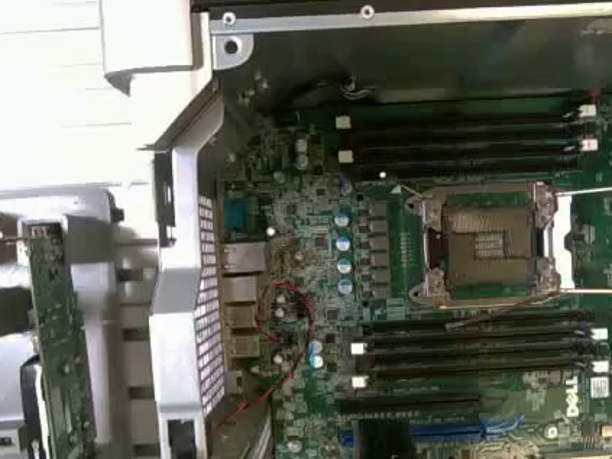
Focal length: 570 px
[INFO] direct distance pixel (538, 120)–the thin green circuit card at (61, 362): 0.318m
[INFO] camera depth of the thin green circuit card at (61, 362): 0.321m
[INFO] viewer distance to the motherboard at (485, 288): 0.355m
[INFO] pixel (284, 299) z distance from camera: 0.353m
[INFO] estimated depth of pixel (282, 175): 0.366m
